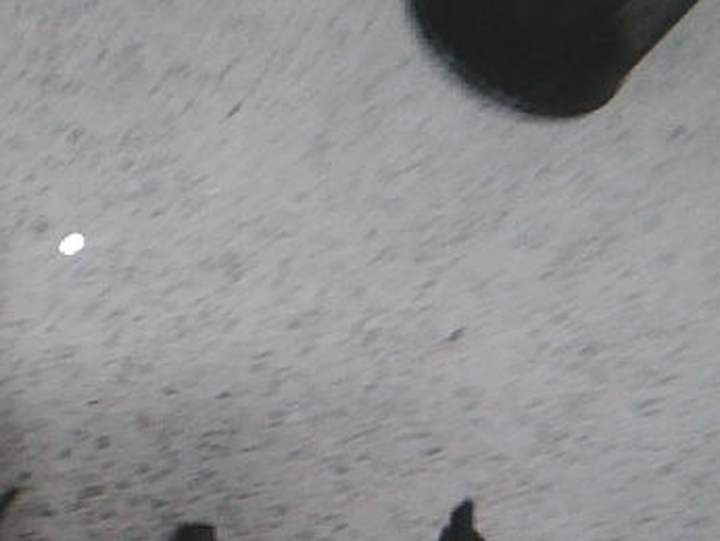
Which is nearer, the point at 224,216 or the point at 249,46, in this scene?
the point at 224,216

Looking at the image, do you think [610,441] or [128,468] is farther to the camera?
[610,441]

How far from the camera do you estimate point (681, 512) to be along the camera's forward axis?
28.9 centimetres

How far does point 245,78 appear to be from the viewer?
0.30 meters

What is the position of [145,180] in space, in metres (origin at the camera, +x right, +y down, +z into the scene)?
(-0.058, -0.024, 0.278)

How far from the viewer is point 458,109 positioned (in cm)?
32.4

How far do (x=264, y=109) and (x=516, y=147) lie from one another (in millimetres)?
81

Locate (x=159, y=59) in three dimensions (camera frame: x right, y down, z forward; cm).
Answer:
(-5.7, -6.0, 29.6)

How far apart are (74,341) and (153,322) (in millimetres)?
20

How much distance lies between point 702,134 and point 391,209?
12.3 centimetres

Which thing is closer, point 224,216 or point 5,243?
point 5,243

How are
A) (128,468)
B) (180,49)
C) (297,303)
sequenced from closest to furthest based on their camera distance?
1. (128,468)
2. (297,303)
3. (180,49)

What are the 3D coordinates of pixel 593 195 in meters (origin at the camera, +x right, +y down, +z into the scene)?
(0.073, -0.024, 0.327)

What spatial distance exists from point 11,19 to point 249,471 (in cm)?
14.1

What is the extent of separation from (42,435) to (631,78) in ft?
0.74

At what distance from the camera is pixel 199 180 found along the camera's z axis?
0.930 feet

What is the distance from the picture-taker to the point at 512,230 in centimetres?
31.1

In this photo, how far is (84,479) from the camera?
241mm

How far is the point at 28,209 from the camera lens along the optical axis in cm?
26.4

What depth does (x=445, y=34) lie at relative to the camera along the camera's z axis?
32.4 centimetres

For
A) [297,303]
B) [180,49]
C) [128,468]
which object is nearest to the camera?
[128,468]

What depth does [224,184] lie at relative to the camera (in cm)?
28.5

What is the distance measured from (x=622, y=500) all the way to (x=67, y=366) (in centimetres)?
15.4
